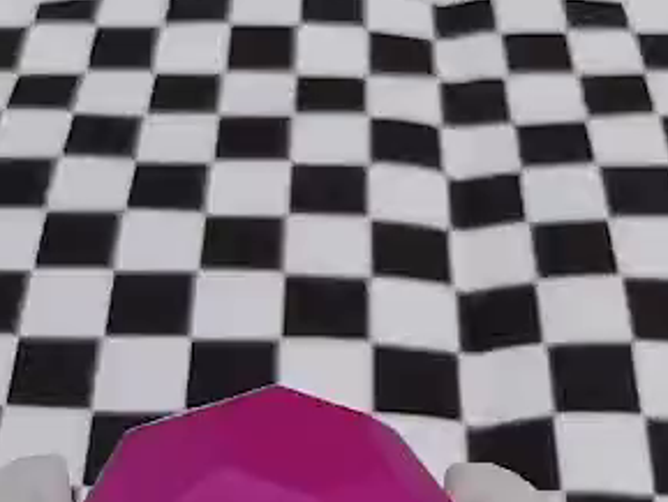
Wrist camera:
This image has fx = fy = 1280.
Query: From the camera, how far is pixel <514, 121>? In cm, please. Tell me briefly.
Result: It's roughly 34.3 cm from the lens.
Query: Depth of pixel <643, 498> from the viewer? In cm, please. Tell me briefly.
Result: It's about 25.4 cm away.
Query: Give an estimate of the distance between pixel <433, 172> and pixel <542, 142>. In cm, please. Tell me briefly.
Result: Roughly 3.2 cm.
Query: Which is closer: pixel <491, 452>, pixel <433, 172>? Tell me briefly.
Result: Pixel <491, 452>, by the look of it.
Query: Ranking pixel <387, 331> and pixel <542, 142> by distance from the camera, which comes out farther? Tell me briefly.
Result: pixel <542, 142>
